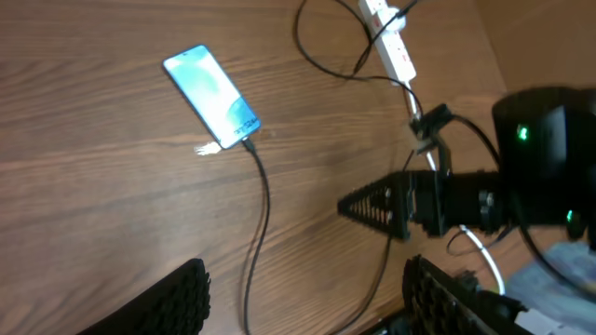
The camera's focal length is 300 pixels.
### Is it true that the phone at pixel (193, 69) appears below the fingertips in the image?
no

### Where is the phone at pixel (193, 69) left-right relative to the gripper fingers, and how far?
15.8 cm left

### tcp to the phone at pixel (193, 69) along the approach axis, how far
roughly 39.9 cm

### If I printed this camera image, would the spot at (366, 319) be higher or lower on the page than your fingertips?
lower

